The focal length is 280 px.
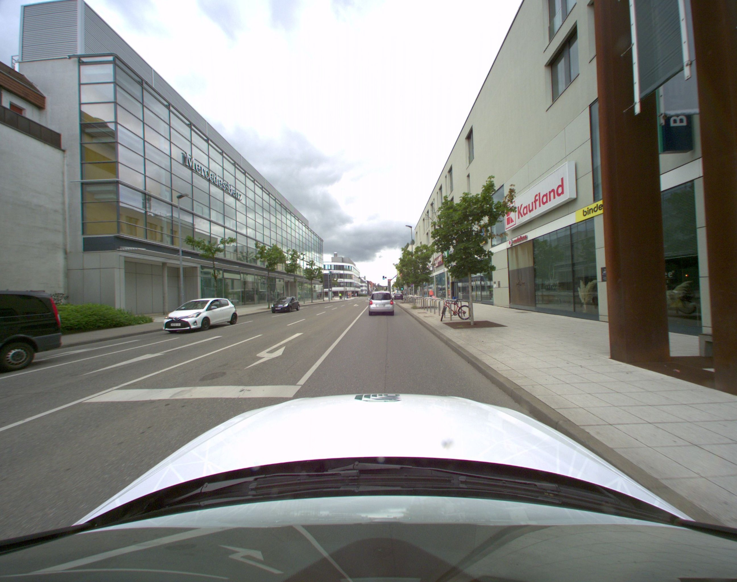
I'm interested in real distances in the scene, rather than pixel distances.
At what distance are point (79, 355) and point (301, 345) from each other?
657 centimetres

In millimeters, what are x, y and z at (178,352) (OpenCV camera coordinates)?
(-5603, 1790, 7897)

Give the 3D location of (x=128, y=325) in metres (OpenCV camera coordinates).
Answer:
(-13.80, 1.98, 15.50)

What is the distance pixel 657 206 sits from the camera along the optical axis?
4995 millimetres

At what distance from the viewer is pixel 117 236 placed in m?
20.7

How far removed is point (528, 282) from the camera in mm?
15376

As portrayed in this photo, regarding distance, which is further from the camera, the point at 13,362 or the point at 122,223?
the point at 122,223

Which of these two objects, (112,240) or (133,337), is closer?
(133,337)

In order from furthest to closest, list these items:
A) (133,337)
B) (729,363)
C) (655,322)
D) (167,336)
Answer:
(133,337)
(167,336)
(655,322)
(729,363)

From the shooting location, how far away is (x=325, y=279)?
181 ft

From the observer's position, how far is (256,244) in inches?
1175

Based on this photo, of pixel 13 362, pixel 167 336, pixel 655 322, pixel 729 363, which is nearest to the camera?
pixel 729 363

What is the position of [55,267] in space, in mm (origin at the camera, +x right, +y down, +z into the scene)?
(-19285, -1323, 16717)

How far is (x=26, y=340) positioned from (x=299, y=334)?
6834 millimetres

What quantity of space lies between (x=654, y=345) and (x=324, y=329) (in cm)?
999

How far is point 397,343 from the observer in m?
8.12

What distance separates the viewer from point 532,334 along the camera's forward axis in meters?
8.25

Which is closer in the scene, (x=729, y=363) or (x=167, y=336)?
(x=729, y=363)

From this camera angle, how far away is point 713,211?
3579 millimetres

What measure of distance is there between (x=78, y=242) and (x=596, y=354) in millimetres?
26254

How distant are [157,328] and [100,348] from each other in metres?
5.44

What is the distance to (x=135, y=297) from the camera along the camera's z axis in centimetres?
2066

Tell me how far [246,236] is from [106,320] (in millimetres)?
20628
